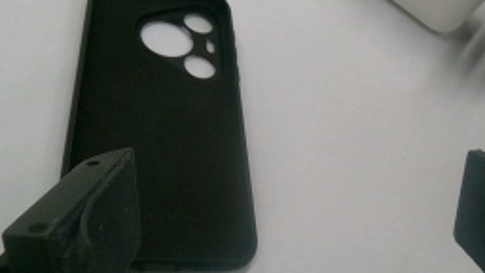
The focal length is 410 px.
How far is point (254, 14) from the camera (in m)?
0.268
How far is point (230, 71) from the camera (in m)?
0.228
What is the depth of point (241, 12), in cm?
26.5
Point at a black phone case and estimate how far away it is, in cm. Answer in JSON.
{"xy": [161, 112], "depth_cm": 19.8}
